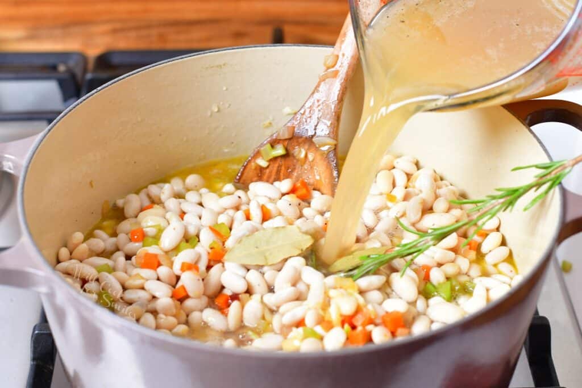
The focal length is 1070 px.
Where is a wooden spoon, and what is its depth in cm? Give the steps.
Location: (311, 126)
Endpoints: (282, 179), (349, 17)
Span in pixels = √((349 - 282)² + (179 - 17)²) = 175 px
Real span ≈ 10.0 cm
Depth = focal length · real span / span in pixels = 1070 · 10.0 / 175 = 61.1 cm
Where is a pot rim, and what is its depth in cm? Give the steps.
Location: (220, 349)
Endpoints: (21, 218), (514, 296)
Span in pixels = √((514 - 21)² + (296 - 218)²) = 499 px
Real span ≈ 20.3 cm
Depth = focal length · real span / span in pixels = 1070 · 20.3 / 499 = 43.5 cm
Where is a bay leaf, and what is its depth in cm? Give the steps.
Location: (269, 246)
Endpoints: (224, 258), (312, 238)
Span in pixels = √((312 - 224)² + (258 - 238)²) = 90 px
Real span ≈ 4.7 cm
Depth = focal length · real span / span in pixels = 1070 · 4.7 / 90 = 55.9 cm
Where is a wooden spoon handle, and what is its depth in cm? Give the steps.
Location: (329, 91)
Endpoints: (310, 136), (350, 19)
Span in pixels = √((350 - 310)² + (136 - 19)²) = 124 px
Real span ≈ 7.0 cm
Depth = focal length · real span / span in pixels = 1070 · 7.0 / 124 = 60.4 cm
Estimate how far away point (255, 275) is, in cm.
53.8
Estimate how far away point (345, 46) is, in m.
0.591
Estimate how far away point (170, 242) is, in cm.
56.5
